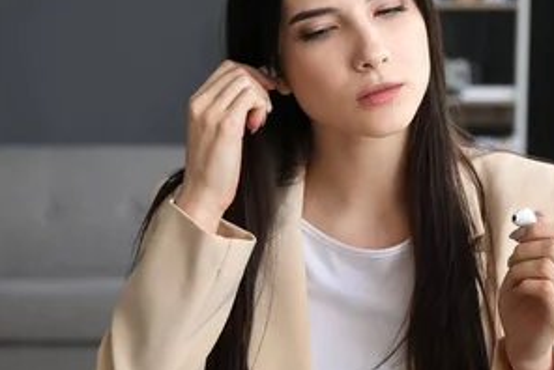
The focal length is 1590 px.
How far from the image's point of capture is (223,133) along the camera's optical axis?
161cm

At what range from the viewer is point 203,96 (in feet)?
5.34

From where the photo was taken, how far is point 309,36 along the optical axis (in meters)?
1.63

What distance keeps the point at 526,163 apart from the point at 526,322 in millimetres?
319

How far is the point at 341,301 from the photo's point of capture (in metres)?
1.71

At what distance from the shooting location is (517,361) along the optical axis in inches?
58.0

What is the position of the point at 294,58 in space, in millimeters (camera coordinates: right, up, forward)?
(18, 130, 1633)

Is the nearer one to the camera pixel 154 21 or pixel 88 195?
pixel 88 195

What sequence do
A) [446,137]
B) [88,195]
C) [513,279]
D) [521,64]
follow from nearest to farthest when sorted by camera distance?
[513,279] < [446,137] < [88,195] < [521,64]

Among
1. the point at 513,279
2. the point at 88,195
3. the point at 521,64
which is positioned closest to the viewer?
the point at 513,279

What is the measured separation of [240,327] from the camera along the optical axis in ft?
5.45

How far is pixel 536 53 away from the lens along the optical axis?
6635 millimetres

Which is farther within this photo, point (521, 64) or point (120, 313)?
point (521, 64)

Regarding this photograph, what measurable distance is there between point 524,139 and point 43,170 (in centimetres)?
221

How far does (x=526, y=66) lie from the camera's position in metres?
6.50

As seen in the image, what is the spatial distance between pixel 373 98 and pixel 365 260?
20 centimetres

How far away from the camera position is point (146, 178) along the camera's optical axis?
16.9 ft

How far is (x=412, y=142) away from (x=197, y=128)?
26cm

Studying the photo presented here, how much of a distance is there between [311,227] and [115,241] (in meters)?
3.38

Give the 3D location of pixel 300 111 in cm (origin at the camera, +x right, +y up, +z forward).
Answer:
(3, 8, 181)

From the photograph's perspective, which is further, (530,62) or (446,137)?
(530,62)

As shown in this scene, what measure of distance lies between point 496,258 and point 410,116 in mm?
182

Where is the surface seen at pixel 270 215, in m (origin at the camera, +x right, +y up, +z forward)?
(-0.01, -0.03, 1.73)
